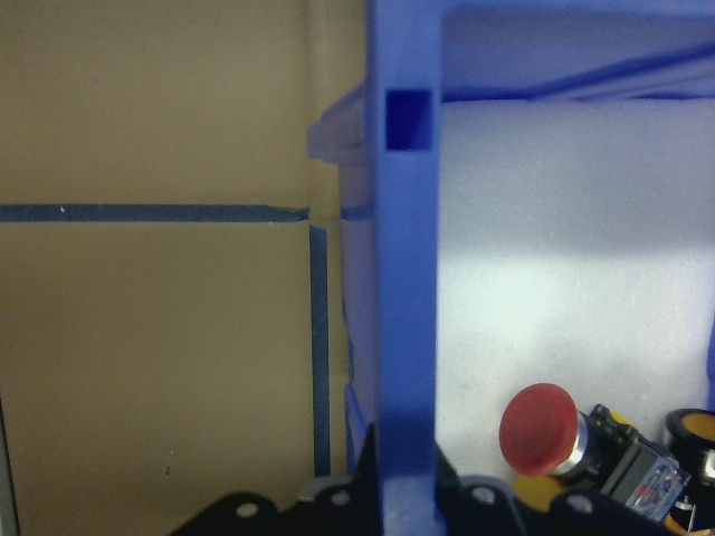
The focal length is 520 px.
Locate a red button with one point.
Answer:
(539,431)

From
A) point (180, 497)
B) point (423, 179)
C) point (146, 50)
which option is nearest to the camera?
point (423, 179)

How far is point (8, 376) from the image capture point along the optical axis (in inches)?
11.86

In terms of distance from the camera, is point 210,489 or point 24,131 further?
point 210,489

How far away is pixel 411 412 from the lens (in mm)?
91

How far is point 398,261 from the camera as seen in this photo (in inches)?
3.31

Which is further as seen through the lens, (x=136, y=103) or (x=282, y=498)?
(x=282, y=498)

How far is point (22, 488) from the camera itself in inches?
12.36

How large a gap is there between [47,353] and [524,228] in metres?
0.273

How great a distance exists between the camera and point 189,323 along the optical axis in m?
0.303

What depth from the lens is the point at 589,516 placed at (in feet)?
0.365

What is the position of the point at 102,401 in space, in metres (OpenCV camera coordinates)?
(-0.155, 0.080, 0.308)

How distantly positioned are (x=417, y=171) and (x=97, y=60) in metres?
0.262

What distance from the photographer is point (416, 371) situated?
0.089 m

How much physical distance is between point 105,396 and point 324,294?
5.68 inches

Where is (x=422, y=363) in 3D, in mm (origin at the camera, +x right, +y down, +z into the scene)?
(10, 17, 89)

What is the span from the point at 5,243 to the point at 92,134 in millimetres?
80

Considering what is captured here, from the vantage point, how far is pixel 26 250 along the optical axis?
0.289 m
